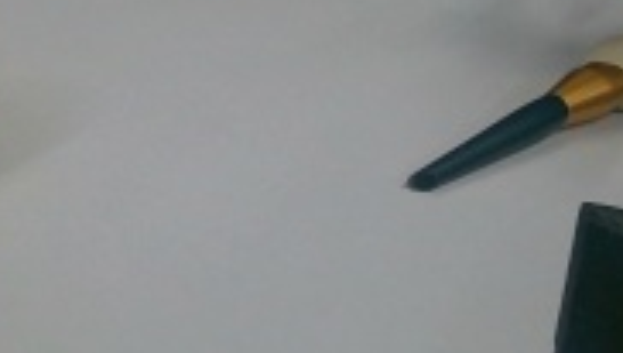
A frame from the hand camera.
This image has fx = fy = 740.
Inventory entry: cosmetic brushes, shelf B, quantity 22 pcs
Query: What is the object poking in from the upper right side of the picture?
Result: Apparently a brush
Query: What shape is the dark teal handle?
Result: It is a long, slim rod that narrows toward a rounded tip.
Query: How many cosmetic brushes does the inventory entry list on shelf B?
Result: 22 pcs
Query: What's the as-the-crow-flies distance from the brush at column 535, row 118 to pixel column 460, row 282?
Result: Approximately 10.9 centimeters
Query: Which one's nearer, pixel column 100, row 296 or pixel column 433, row 25?
Result: Pixel column 100, row 296
Query: Which one is more in the foreground, the brush at column 535, row 118 or pixel column 487, row 53?
Result: The brush at column 535, row 118
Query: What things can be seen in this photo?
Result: A brush with a teal handle and gold collar, a dark blocky object at the lower right edge, and a plain pale grey surface.
